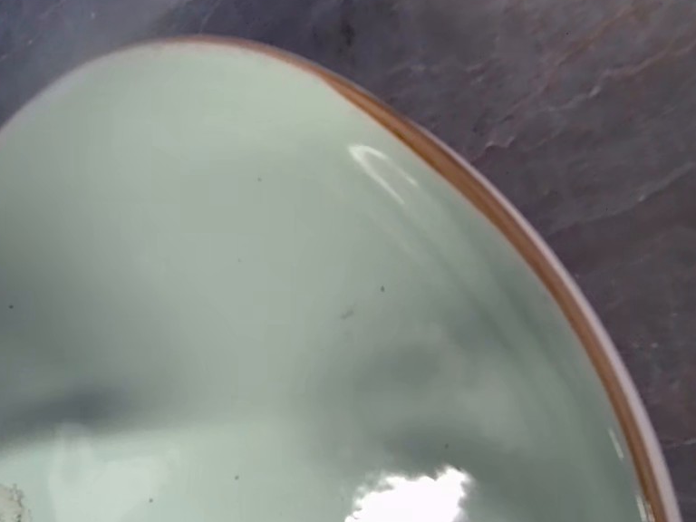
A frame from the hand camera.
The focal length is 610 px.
The estimated depth of point (634, 5) from the camera is 10.5 centimetres.
The camera is separated from point (363, 478) by 12.7 centimetres.
The segment joining point (678, 437) and point (634, 5) has a length of 7.3 centimetres.
